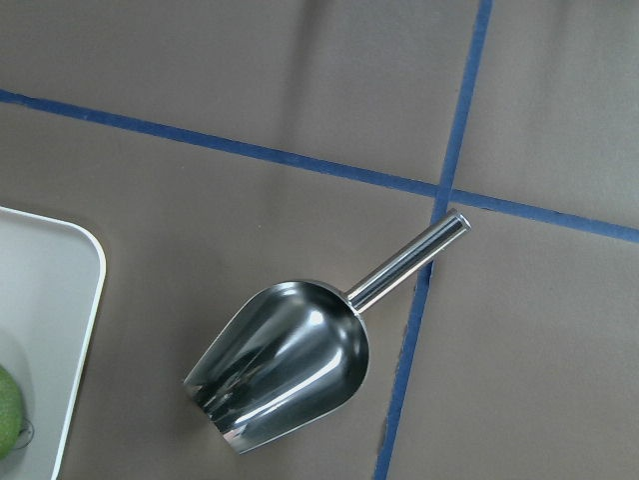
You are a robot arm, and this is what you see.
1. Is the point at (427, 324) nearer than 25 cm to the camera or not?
No
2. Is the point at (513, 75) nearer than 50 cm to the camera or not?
Yes
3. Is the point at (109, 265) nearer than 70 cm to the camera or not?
Yes
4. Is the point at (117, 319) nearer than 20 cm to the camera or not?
No
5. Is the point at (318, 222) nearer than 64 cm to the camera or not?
Yes
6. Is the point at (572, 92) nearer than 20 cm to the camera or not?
No
